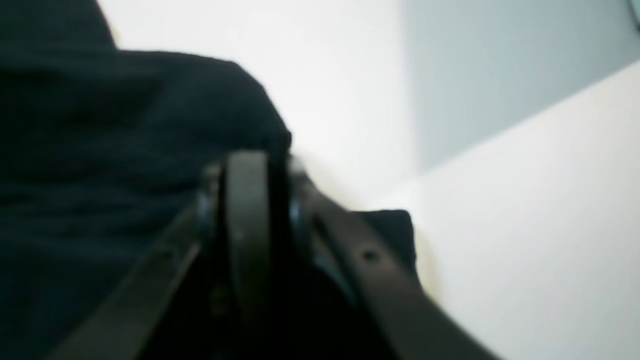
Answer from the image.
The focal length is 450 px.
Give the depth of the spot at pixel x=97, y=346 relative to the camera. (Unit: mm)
It's 58 millimeters away.
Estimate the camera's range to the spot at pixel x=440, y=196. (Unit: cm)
It's about 18.5 centimeters away.
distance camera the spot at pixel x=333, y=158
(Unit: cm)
It's about 17.7 centimeters away.
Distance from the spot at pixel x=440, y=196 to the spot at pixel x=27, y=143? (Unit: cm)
Straight line: 14.8 centimeters.
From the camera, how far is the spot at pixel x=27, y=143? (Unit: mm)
Looks like 135 millimeters.
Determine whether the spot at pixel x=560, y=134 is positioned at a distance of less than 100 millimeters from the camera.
No.
